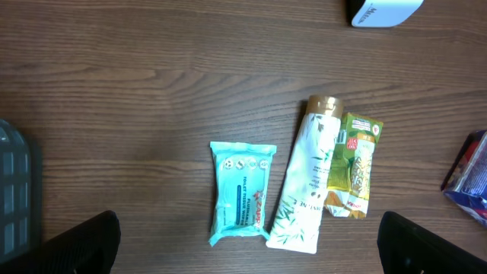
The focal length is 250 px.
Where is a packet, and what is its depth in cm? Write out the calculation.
Location: (242, 160)
Endpoints: (242, 236), (243, 143)
Apparent size = √((243 − 242)² + (236 − 143)²) = 93 px
Actual size ≈ 11.7 cm
Distance from the camera = focal length × actual size / apparent size = 250 × 11.7 / 93 = 31.5 cm
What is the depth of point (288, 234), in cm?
31.8
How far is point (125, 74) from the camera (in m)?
0.329
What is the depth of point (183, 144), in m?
0.332
